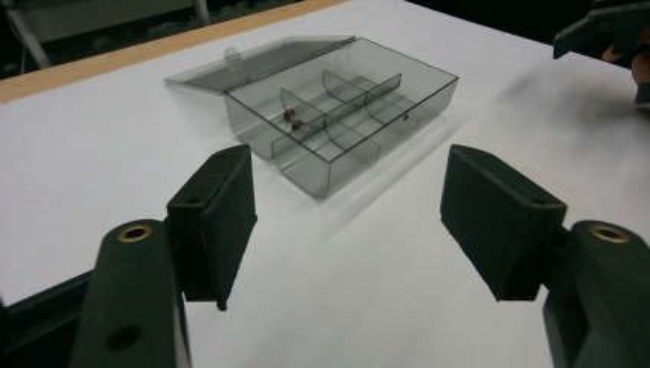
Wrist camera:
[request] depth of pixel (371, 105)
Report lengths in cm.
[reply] 33.7 cm.
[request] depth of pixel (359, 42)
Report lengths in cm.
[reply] 37.3 cm.
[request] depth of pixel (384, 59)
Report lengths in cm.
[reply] 36.6 cm.
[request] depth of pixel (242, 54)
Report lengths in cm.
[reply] 42.8 cm.
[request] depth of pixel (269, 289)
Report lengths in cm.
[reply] 20.6 cm.
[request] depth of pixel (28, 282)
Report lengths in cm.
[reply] 20.0 cm.
